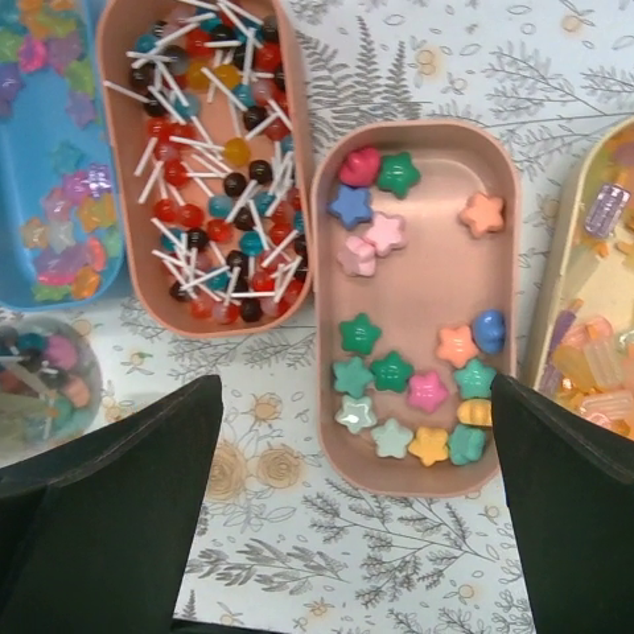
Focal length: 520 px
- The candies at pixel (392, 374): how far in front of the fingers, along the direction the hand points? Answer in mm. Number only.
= 84
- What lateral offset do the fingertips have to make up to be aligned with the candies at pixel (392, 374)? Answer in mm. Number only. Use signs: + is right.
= +20
